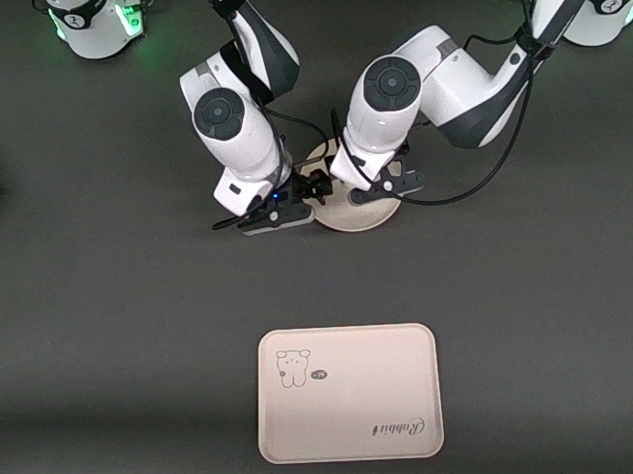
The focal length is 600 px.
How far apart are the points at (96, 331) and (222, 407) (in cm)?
27.0
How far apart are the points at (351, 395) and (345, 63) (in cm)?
65.8
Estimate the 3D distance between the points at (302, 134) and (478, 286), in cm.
44.8
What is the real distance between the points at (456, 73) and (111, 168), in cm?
73.4
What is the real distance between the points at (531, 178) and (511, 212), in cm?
8.0
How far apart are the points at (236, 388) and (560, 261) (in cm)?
61.5
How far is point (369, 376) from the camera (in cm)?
101.5
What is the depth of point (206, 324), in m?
1.06
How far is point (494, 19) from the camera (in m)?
1.26
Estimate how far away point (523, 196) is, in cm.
111.4
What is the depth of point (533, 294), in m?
1.05
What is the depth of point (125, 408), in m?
1.01
